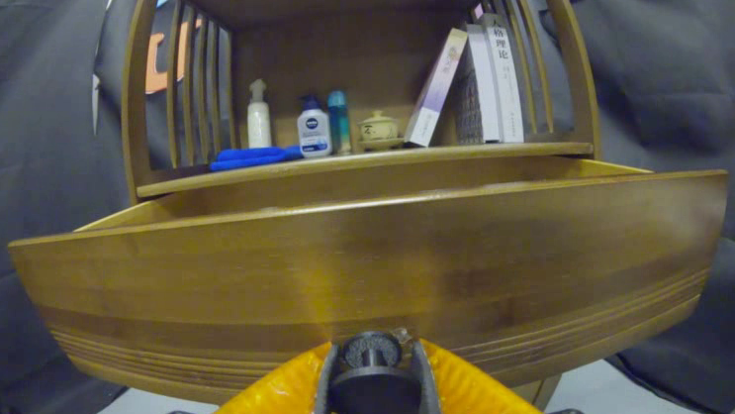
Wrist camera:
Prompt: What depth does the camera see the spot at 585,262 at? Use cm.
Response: around 13.0 cm

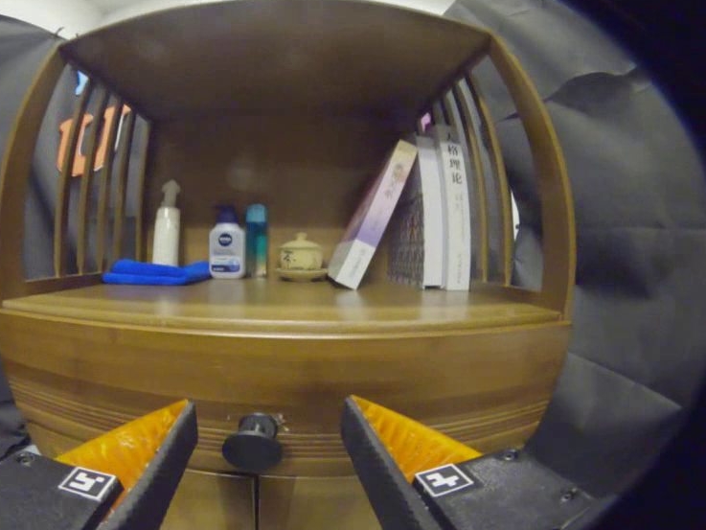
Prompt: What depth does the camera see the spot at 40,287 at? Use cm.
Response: around 20.3 cm

